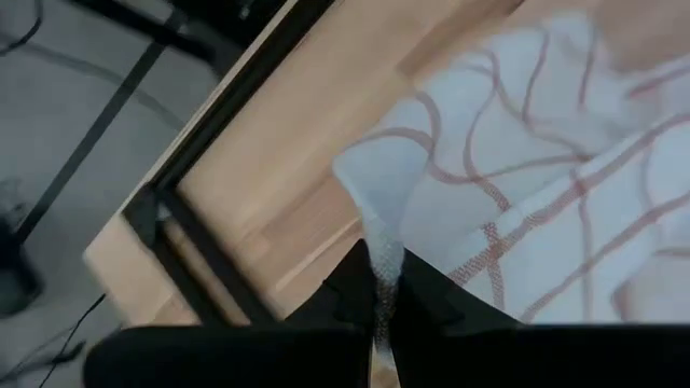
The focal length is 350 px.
Is the point at x=84, y=220 nearer the camera than the point at x=591, y=24, or is it the reverse?
point at x=591, y=24

does the point at x=372, y=27 sit closer to the lens than the point at x=607, y=259 does
True or false?
False

Estimate the depth separation of the point at x=68, y=135 relative to the point at x=293, y=149. (in m) A rough figure will do.
1.38

